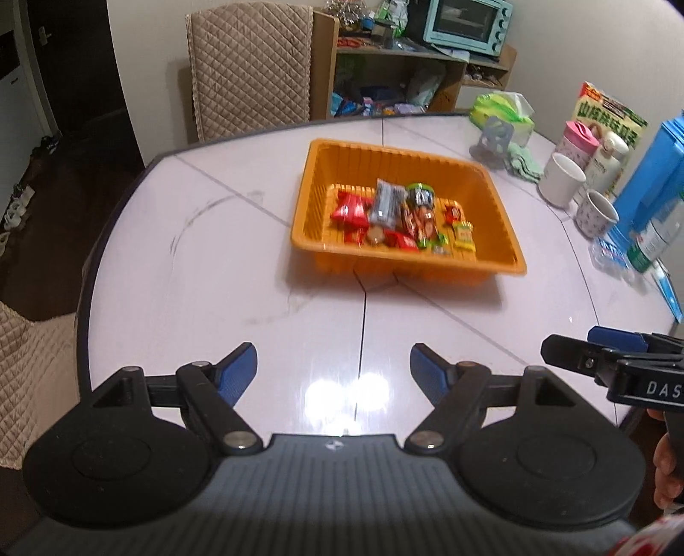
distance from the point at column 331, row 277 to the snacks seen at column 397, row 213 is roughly 5.1 inches
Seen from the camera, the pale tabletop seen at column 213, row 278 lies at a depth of 14.4 inches.
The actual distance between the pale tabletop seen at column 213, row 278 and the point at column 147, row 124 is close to 47.7 inches.
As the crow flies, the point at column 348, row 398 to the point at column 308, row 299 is 4.8 inches.
